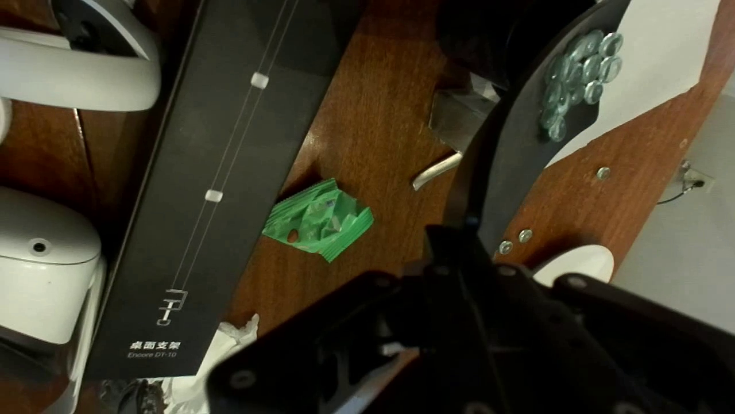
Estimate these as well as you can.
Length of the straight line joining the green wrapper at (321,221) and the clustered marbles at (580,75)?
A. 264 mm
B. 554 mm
A

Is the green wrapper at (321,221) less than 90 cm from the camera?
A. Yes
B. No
A

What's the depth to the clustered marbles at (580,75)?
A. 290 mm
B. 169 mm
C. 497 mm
B

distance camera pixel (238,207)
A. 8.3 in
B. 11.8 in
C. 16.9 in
B

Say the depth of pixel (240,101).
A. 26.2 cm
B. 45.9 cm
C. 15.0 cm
A

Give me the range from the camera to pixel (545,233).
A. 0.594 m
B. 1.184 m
A

